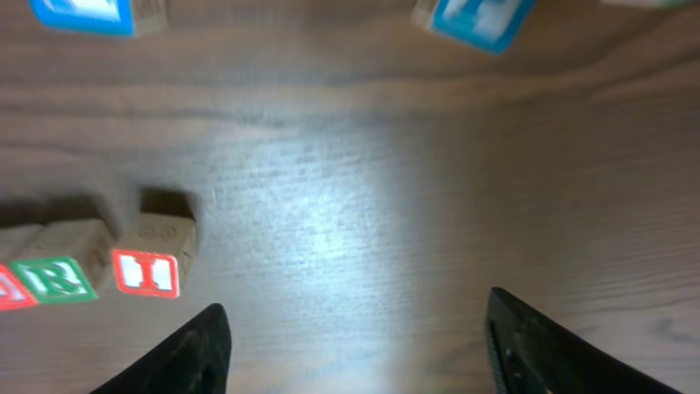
The blue cube @ [127, 18] within 16 cm of the fingers' ends? Write 1 for yes and 0 for no.
1
